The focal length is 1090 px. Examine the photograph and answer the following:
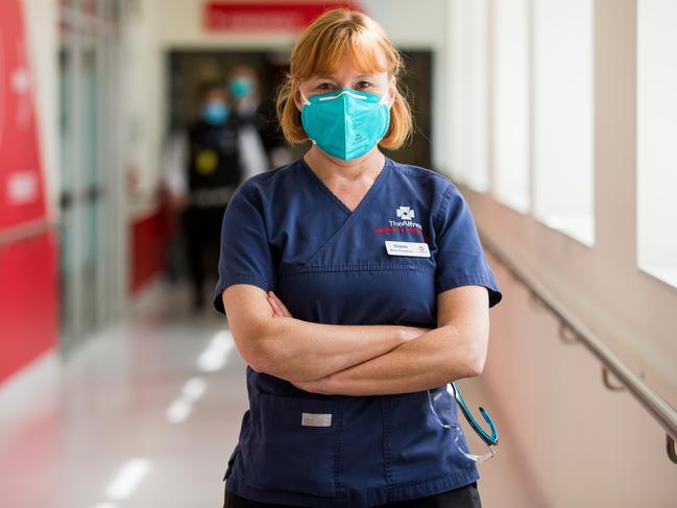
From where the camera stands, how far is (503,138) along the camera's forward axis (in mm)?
6844

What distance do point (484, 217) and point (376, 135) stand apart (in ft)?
17.4

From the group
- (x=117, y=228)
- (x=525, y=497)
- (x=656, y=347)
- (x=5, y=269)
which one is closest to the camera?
(x=656, y=347)

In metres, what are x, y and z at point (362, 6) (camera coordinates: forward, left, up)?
(11.44, -0.25, 2.60)

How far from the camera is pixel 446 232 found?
6.44 feet

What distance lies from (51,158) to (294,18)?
503 centimetres

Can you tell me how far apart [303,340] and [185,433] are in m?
3.92

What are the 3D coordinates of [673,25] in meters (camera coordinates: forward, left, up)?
(3.02, -0.93, 0.63)

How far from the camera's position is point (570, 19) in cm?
502

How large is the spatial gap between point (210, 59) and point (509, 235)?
647cm

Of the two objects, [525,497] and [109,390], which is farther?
[109,390]

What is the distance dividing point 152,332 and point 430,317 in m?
7.01

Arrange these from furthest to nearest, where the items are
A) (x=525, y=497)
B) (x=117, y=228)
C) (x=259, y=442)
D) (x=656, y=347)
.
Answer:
1. (x=117, y=228)
2. (x=525, y=497)
3. (x=656, y=347)
4. (x=259, y=442)

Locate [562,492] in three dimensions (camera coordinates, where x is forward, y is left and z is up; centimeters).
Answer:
(402, -83, -88)

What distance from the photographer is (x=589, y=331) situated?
10.9 feet

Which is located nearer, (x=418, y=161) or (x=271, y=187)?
(x=271, y=187)

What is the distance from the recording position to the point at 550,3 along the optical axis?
5.02 meters

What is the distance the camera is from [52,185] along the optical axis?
707cm

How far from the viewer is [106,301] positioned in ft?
29.2

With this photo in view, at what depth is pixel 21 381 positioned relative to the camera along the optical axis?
6371 millimetres

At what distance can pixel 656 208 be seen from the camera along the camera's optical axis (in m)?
3.09

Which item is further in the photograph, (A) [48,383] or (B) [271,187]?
(A) [48,383]

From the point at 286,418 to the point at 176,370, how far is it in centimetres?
549
